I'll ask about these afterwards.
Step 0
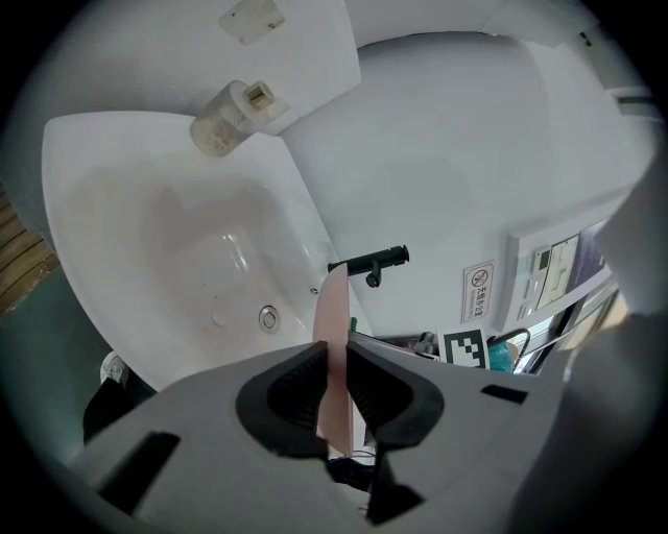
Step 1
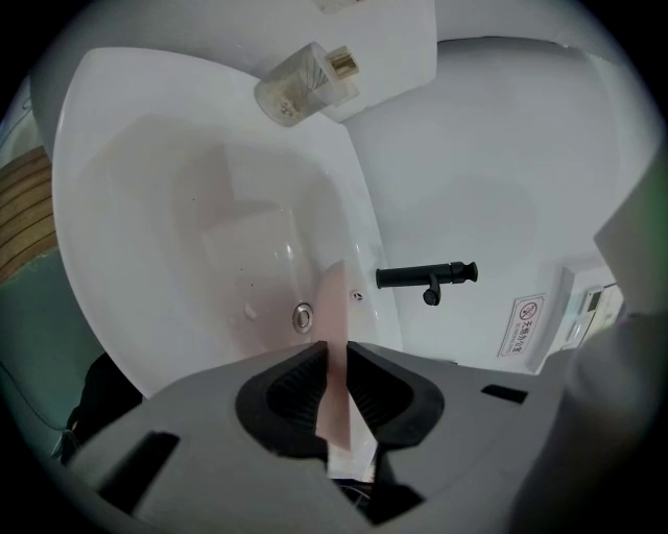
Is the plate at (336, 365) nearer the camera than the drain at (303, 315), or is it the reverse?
The plate

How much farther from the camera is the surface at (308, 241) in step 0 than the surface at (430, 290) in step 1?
10.7 centimeters

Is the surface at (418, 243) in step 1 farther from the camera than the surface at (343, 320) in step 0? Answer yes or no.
Yes

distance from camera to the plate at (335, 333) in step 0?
10.9 centimeters

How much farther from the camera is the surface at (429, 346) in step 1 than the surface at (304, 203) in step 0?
12.1 centimeters

